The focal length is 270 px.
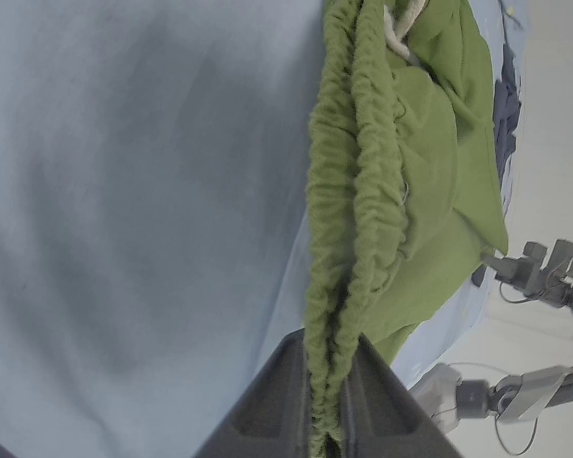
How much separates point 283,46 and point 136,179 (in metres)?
0.083

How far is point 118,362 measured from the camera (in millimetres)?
90

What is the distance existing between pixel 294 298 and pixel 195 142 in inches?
3.72

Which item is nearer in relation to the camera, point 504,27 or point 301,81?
point 301,81

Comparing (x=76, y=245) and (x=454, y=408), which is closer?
(x=76, y=245)

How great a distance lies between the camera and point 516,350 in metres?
0.745

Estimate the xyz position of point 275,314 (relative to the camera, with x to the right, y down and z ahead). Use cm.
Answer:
(-0.6, 4.5, 14.0)

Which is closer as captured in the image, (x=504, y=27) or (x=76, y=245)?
(x=76, y=245)

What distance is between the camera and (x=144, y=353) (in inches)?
3.79

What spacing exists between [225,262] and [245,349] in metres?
0.049

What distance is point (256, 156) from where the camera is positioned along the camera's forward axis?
0.368ft

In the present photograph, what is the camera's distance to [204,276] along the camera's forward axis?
0.108 metres

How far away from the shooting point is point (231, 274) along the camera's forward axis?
117mm

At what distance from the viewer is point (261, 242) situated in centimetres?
12.4

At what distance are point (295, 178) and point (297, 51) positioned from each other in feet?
0.200

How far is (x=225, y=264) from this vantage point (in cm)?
11.4

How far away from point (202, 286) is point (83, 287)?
4.4 centimetres

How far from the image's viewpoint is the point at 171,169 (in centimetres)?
9.1

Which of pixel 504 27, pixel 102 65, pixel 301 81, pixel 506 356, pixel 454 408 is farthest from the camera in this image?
pixel 506 356

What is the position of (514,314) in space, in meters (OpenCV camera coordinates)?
(0.831, 0.352, 0.785)

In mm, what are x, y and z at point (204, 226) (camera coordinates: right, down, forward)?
(-32, -1, 104)

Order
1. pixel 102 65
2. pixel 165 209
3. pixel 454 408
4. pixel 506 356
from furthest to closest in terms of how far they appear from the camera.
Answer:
pixel 506 356
pixel 454 408
pixel 165 209
pixel 102 65

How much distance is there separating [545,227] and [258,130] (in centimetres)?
116.7
